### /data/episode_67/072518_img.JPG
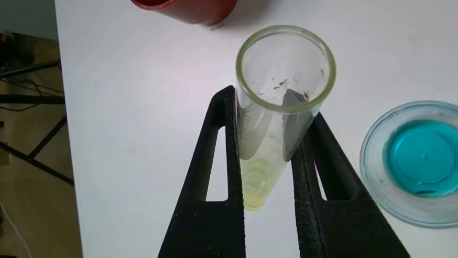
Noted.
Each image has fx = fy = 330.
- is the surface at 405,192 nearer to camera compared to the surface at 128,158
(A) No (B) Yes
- (B)
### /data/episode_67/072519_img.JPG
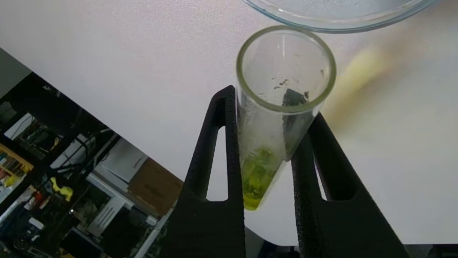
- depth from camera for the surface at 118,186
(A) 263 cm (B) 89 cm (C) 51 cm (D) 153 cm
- (A)
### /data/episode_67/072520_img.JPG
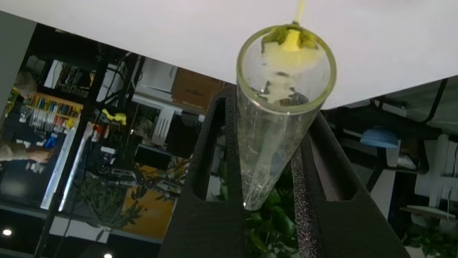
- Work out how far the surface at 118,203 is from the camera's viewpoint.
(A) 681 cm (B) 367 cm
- (B)
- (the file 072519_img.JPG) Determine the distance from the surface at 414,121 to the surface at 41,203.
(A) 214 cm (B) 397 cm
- (A)
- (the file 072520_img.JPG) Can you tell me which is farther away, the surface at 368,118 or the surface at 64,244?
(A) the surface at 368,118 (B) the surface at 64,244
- (B)
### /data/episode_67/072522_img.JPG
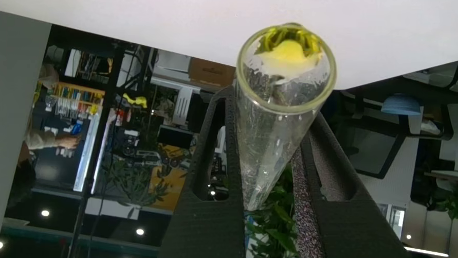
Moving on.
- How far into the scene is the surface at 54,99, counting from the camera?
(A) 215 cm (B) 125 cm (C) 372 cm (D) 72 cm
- (A)
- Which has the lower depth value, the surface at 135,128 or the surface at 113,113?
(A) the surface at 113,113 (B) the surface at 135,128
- (A)
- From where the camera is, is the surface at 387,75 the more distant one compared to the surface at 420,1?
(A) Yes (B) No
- (A)
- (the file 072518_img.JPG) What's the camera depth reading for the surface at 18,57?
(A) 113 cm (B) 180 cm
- (B)
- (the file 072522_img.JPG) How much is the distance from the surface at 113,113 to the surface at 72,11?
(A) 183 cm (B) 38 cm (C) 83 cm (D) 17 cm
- (A)
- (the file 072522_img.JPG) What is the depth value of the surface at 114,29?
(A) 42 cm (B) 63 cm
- (A)
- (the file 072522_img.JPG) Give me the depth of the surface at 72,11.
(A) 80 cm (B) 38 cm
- (B)
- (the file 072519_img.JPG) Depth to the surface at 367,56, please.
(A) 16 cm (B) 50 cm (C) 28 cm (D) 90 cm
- (A)
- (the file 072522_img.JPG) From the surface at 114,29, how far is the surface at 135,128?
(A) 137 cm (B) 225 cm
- (B)
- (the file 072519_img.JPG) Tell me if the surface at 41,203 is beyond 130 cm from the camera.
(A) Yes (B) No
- (A)
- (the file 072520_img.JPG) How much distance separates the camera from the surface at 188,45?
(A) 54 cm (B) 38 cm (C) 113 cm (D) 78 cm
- (B)
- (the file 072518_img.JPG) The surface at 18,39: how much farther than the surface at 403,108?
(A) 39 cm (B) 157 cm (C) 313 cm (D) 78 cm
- (B)
